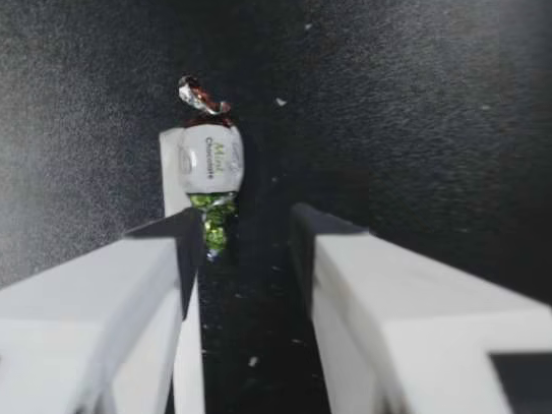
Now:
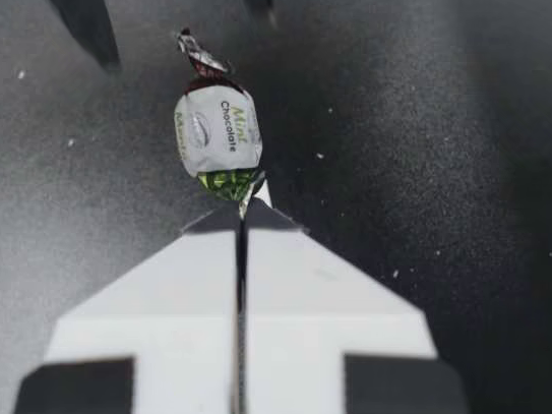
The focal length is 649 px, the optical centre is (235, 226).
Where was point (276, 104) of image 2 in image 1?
[225, 11]
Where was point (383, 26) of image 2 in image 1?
out of view
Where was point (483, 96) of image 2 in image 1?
out of view
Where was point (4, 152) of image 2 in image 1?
out of view
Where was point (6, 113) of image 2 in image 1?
out of view
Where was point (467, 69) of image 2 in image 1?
[537, 7]
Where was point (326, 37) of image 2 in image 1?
out of view
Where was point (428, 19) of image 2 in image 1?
out of view
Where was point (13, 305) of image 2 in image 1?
out of view
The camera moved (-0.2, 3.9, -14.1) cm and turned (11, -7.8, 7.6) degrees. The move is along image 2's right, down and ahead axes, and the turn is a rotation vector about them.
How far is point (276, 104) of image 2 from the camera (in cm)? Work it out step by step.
Match in image 1: (225, 11)
Lens distortion: small
Without the rotation = (225, 11) rotated by (-11, 7.8, -7.6) degrees = (293, 139)
Shift in y = 139 - 104 = 35 px
Pixels from centre = 139 - 226 = -87 px
Depth = (focal length · move down - pixels from centre · move ahead) / shift = (649 · 3.9 - (-87) · (-14.1)) / 35 = (2531.1 - 1226.7) / 35 = 1304.4 / 35 = 37.3 cm
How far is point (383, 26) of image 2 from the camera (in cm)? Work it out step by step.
Match in image 1: out of view, so can't triangulate
Depth by eye ≈ 37.7 cm
